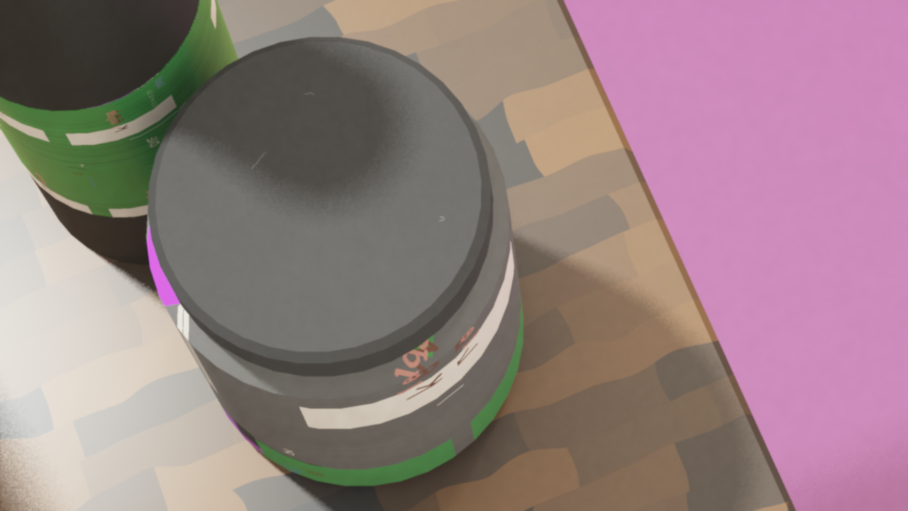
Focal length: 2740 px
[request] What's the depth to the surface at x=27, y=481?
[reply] About 70.1 cm.
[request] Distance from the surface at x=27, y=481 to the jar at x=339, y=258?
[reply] Close to 14.7 cm.
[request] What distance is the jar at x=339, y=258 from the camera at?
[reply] The depth is 59.4 cm.
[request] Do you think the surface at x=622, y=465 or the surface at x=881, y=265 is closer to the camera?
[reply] The surface at x=622, y=465, it seems.
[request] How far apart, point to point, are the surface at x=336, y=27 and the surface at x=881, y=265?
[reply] Estimated: 78.2 cm.
